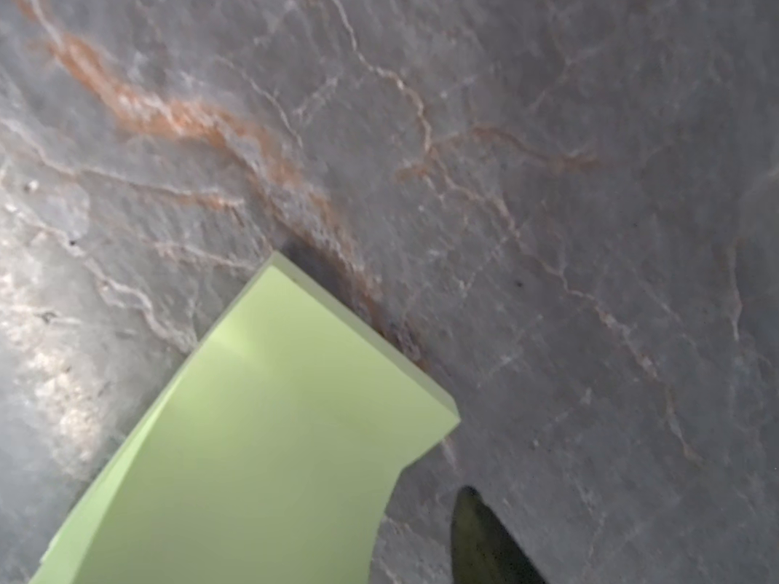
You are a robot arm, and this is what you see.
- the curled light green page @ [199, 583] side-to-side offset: left 21 mm
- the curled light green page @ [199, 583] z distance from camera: 86 mm
